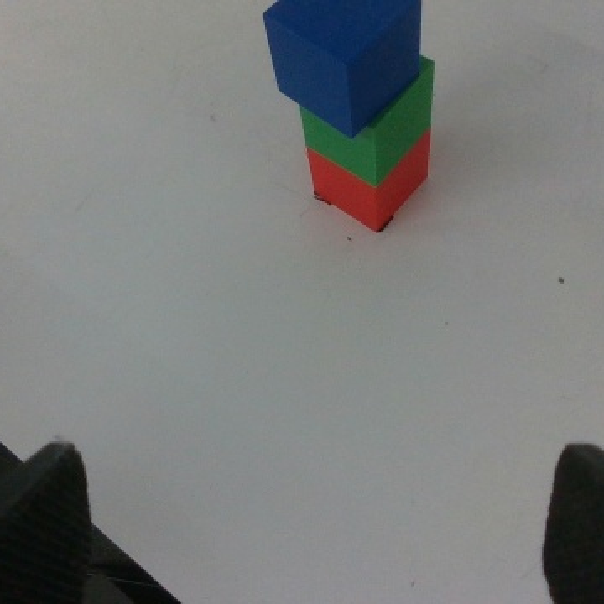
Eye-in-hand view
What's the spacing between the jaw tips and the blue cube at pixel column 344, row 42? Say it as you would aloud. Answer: Two hundred fifty-six millimetres
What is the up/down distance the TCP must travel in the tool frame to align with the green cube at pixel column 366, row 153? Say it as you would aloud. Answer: Six millimetres up
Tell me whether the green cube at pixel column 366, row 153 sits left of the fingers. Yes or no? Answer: No
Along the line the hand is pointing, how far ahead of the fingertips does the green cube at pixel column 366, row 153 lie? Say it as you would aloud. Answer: Two hundred ninety-five millimetres
